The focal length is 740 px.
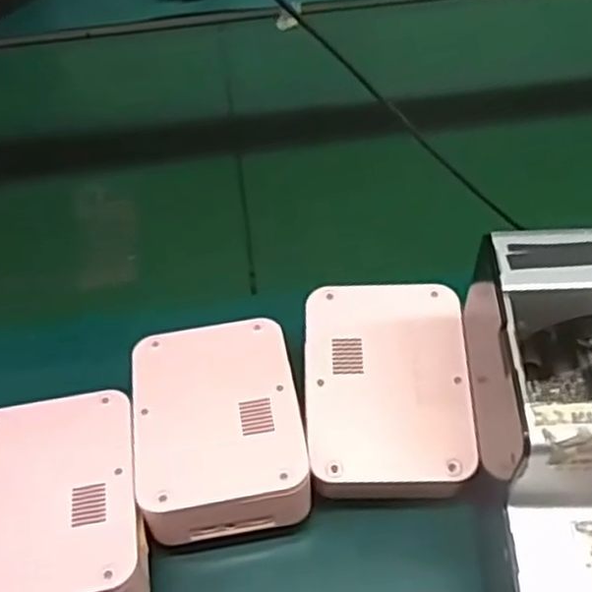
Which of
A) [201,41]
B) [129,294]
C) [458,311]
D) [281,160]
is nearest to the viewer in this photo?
[458,311]

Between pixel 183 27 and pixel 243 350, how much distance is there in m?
0.485

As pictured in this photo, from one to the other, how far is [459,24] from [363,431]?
0.571 m

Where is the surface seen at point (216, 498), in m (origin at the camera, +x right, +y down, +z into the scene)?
(-0.043, 0.110, 0.406)

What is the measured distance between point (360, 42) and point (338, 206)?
0.263 meters

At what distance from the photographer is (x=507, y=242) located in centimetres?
38.6

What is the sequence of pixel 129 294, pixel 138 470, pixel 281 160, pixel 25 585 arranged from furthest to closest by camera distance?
pixel 281 160, pixel 129 294, pixel 138 470, pixel 25 585

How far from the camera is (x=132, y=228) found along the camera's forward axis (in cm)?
61.8

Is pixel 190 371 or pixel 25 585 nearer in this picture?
pixel 25 585

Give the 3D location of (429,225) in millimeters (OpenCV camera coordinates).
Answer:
(120, -64, 672)

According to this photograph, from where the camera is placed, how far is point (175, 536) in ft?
1.386

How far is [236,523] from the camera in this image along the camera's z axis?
42.8 centimetres

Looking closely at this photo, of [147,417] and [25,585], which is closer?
[25,585]

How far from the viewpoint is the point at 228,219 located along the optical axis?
0.617m

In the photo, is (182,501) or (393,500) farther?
(393,500)

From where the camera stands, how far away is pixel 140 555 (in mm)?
404

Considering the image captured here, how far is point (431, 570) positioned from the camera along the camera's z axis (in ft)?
1.437

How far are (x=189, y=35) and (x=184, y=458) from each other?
0.538 meters

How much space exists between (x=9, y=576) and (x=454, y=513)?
0.838ft

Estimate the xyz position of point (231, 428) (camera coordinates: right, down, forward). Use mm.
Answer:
(-38, 77, 434)

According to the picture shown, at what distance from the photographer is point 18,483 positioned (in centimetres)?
42.1

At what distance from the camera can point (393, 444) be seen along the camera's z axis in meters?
0.433

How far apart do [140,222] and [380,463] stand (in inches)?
12.02
